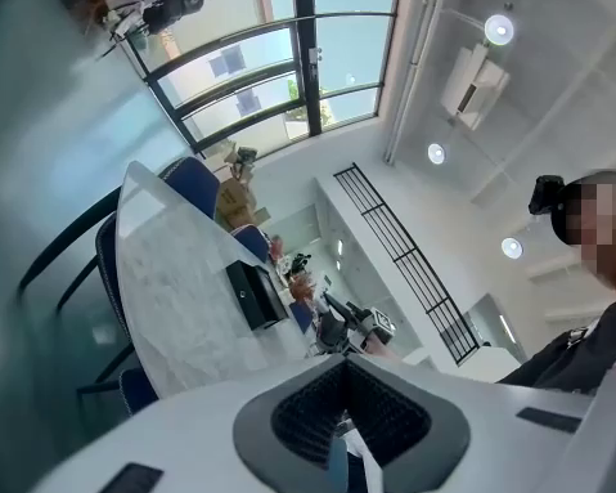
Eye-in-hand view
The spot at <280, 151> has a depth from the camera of 4.32 m.
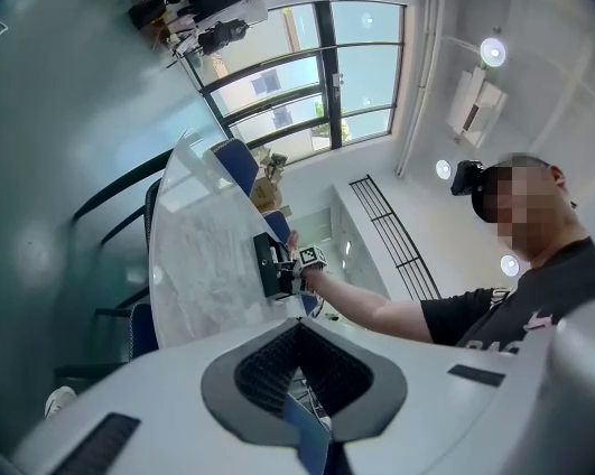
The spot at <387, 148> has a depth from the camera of 4.36 m.
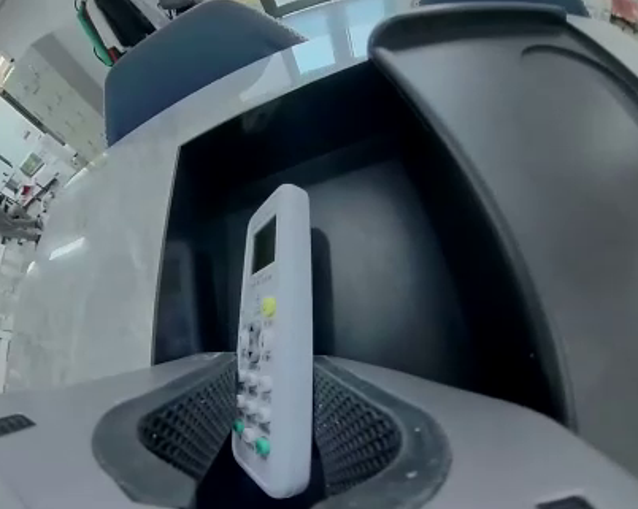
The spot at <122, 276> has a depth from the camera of 0.17 m.
